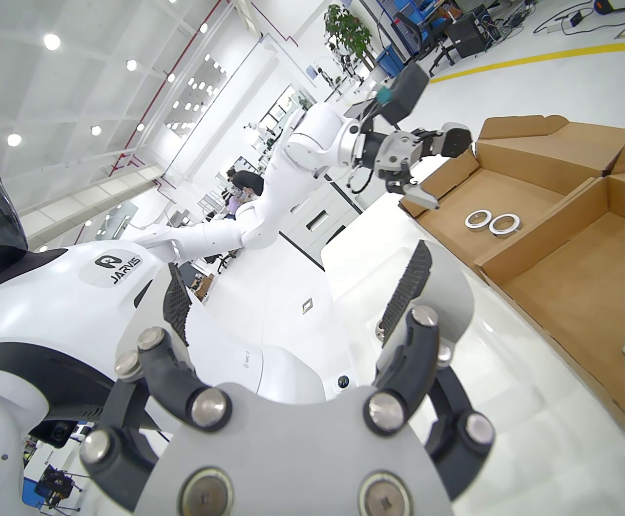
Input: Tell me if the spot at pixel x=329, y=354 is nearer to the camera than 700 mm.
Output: No.
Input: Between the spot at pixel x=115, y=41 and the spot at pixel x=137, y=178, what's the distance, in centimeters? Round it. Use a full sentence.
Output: Taking depth into account, the spot at pixel x=115, y=41 and the spot at pixel x=137, y=178 are 288 cm apart.
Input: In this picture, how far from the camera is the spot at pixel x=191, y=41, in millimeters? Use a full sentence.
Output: Relative to the camera, the spot at pixel x=191, y=41 sits at a depth of 4545 mm.
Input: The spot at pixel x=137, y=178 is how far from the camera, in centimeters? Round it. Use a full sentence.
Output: Looking through the camera, the spot at pixel x=137, y=178 is about 565 cm away.
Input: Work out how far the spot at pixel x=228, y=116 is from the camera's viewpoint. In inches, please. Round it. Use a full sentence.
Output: From where the picture was taken, the spot at pixel x=228, y=116 is about 213 in away.
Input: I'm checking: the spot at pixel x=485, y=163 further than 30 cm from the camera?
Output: Yes.
